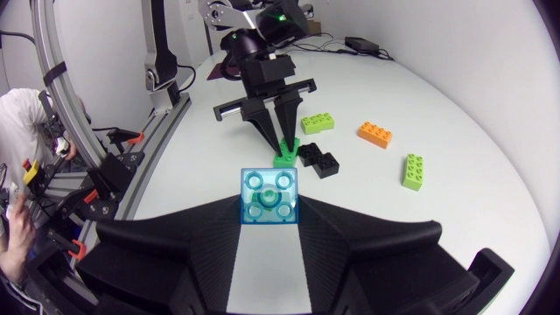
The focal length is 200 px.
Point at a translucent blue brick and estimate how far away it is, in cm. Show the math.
Position in the image: (268, 192)
Edges: (269, 168), (269, 224)
Size in the image = 224 - 168 = 56 px
Actual size ~ 3.1 cm
Depth = focal length * actual size / size in the image = 200 * 3.1 / 56 = 11.1 cm
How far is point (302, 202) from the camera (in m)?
0.093
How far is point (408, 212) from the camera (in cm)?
22.5
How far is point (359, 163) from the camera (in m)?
0.310
